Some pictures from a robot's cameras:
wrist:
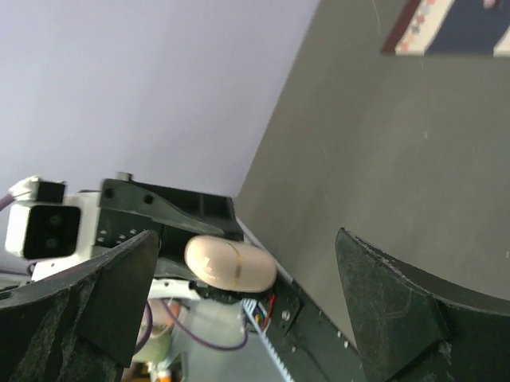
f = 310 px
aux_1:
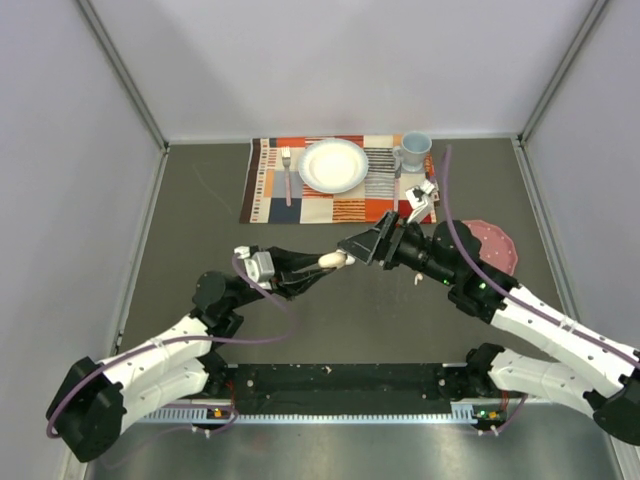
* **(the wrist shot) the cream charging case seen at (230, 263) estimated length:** 5.5 cm
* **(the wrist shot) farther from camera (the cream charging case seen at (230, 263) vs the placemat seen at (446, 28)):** The placemat
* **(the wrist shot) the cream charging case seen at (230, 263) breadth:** 2.8 cm
